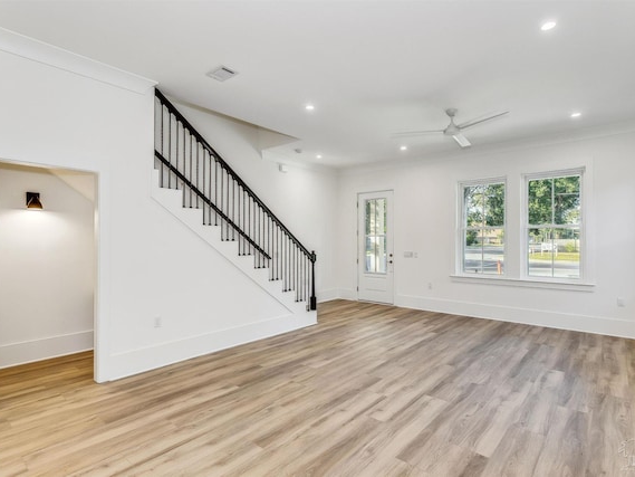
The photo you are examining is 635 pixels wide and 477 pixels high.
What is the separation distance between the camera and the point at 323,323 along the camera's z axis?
580 cm

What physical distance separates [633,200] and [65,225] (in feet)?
24.4

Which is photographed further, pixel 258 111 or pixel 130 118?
pixel 258 111

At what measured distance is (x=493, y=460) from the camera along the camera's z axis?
2.21 metres

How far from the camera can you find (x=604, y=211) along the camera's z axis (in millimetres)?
4985

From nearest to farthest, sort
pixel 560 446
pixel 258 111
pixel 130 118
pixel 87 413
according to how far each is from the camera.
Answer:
pixel 560 446
pixel 87 413
pixel 130 118
pixel 258 111

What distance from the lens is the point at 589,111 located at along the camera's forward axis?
14.4ft

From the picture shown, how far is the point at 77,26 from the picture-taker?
2.77 metres

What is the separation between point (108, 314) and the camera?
3.47 metres

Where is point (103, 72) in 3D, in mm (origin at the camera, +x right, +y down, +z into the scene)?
(-2077, -1613, 3436)

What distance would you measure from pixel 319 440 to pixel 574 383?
104 inches

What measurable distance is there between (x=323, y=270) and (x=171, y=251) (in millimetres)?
4221

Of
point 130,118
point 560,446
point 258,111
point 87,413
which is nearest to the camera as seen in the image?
point 560,446

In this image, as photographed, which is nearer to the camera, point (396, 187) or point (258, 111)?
point (258, 111)

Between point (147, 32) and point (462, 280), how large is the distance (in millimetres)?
5845

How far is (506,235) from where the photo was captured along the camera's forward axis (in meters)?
5.89

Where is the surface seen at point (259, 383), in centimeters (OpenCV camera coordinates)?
(-56, 141, 341)

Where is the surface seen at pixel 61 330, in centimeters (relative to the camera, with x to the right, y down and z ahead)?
(-306, 110, 425)

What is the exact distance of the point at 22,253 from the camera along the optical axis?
3.97 m

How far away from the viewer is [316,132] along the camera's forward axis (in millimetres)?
5337

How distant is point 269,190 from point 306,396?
13.9 ft

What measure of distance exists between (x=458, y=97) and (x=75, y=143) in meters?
4.01

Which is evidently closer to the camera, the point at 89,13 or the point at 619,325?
the point at 89,13
